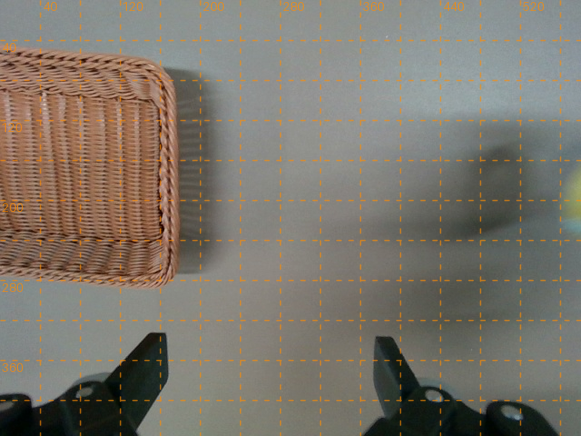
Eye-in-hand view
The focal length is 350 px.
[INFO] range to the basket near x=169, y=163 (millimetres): 363
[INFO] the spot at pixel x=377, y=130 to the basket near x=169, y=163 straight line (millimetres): 236
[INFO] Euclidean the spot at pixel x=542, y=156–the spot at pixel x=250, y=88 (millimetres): 356
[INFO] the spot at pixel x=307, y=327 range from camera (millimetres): 476
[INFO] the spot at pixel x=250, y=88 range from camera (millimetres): 400
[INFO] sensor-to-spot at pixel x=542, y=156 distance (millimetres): 417
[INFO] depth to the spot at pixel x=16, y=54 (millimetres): 343
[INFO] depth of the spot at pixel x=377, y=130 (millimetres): 411
